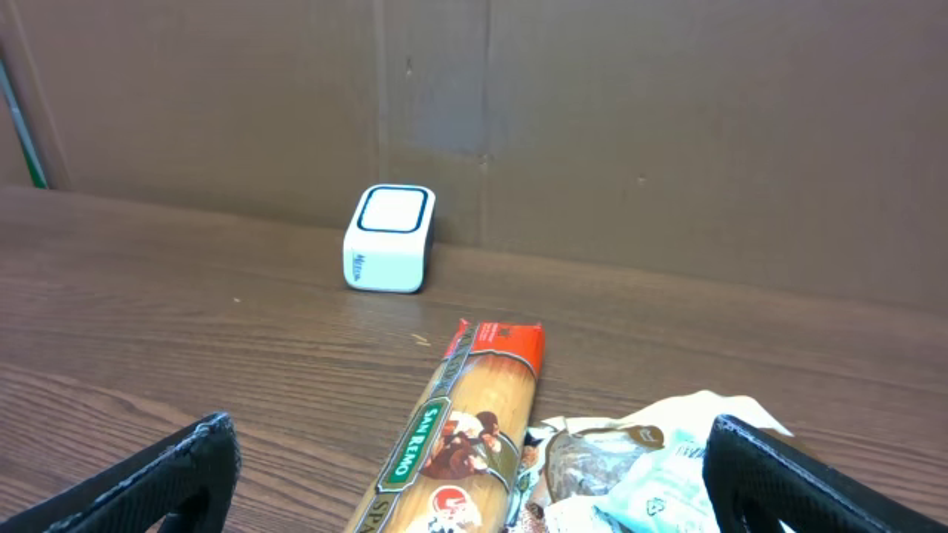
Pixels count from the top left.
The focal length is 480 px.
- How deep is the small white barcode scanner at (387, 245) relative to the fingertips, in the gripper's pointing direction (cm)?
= 41.0
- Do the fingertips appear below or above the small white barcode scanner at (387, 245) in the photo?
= below
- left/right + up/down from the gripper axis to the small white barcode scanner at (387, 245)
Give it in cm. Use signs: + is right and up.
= [-9.2, -12.6]
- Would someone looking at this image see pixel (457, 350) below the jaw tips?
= no
